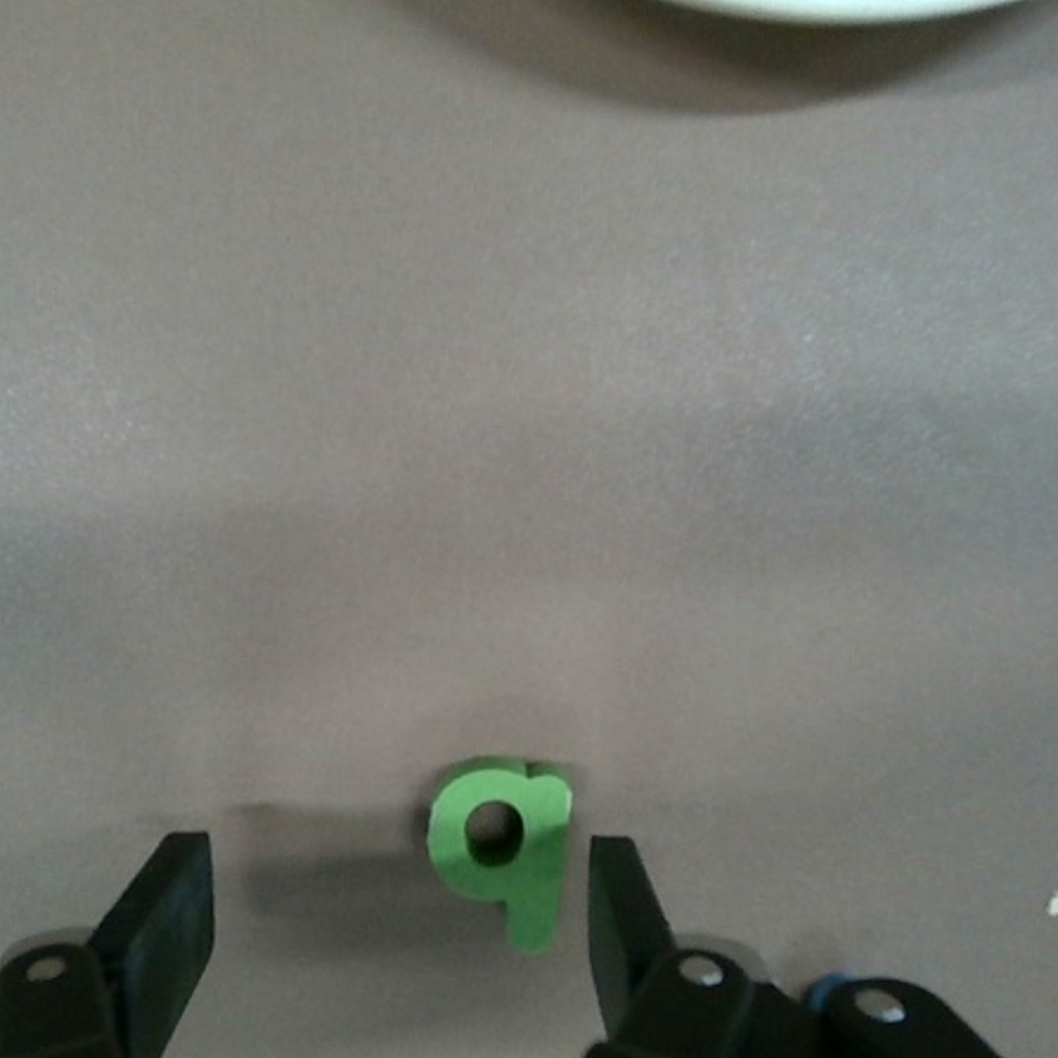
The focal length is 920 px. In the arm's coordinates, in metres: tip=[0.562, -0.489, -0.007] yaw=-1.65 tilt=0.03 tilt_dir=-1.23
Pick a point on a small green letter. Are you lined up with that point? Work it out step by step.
Small green letter: pixel (498, 857)
Spot straight below the gripper: (397, 906)
Error right in the picture: about 0.018 m
Error up in the picture: about 0.009 m
Picture right, in the arm's axes = (cos(yaw), sin(yaw)) = (cos(-1.65), sin(-1.65)) = (-0.079, -0.997)
Picture up, in the arm's axes = (-sin(yaw), cos(yaw)) = (0.997, -0.079)
Move = error right * picture right + error up * picture up = 0.018 * (-0.079, -0.997) + 0.009 * (0.997, -0.079) = (0.008, -0.019) m
Target = tip + move = (0.562, -0.489) + (0.008, -0.019) = (0.570, -0.508) m
Length of the move = sqrt(0.008^2 + (-0.019)^2) = 0.021 m
Lined up (within 0.02 m)? 0.021 >= 0.02, so no
